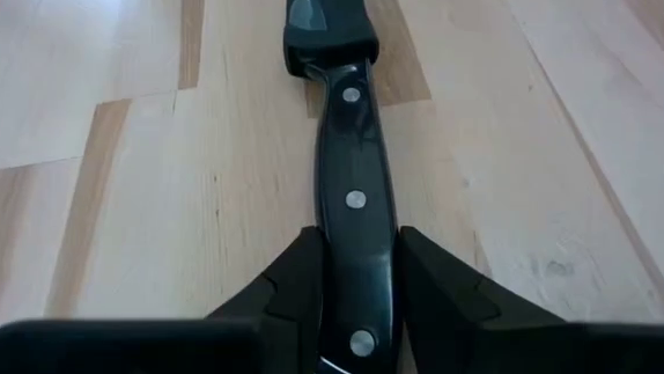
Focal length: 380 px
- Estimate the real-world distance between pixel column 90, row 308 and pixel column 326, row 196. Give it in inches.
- 3.3 in
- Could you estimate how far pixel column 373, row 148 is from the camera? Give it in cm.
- 11.0 cm
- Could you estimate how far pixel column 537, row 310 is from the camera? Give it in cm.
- 6.4 cm
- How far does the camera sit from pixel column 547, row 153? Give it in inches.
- 5.1 in
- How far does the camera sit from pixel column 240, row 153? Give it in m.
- 0.136 m
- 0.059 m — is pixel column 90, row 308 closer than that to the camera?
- No
